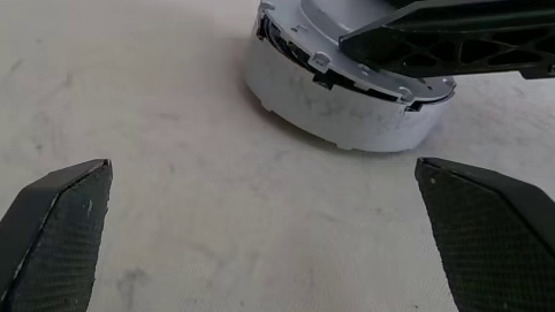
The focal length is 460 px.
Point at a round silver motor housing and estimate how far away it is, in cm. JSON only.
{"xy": [354, 106], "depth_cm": 16.9}
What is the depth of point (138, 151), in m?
0.158
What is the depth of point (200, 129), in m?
0.175
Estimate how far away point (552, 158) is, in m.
0.222
